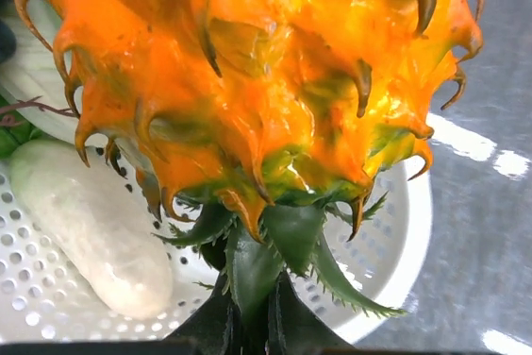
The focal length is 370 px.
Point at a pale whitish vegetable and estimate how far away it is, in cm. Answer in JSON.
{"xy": [81, 205], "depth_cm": 20.5}
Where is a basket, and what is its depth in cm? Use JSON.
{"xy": [21, 292], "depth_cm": 21.3}
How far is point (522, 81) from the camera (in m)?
0.236
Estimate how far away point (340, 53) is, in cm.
6.2
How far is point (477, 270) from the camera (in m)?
0.266
